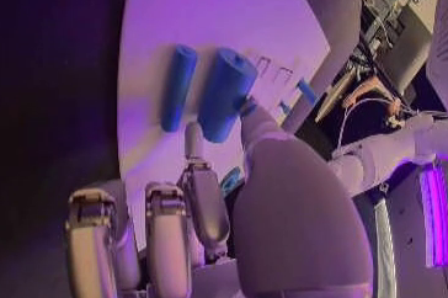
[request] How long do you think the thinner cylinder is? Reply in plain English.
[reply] At full length, the thinner cylinder measures close to 4.8 cm.
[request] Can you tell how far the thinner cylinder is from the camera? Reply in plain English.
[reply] The z-distance from the camera to the thinner cylinder is 9.3 cm.
